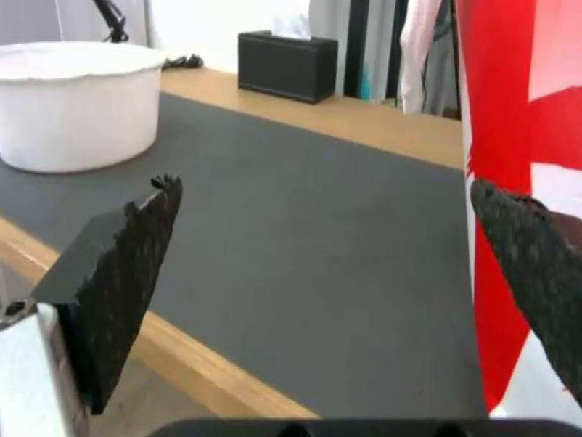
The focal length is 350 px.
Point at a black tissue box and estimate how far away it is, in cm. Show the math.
Pixel: (287, 65)
Endpoints: (238, 60), (336, 73)
Span in the image = √((336 - 238)² + (73 - 60)²) = 99 px
True span ≈ 22.7 cm
Distance from the camera = focal length · true span / span in the image = 350 · 22.7 / 99 = 80.3 cm
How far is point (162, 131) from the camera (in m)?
0.568
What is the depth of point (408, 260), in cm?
33.7
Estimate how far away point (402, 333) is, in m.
0.264
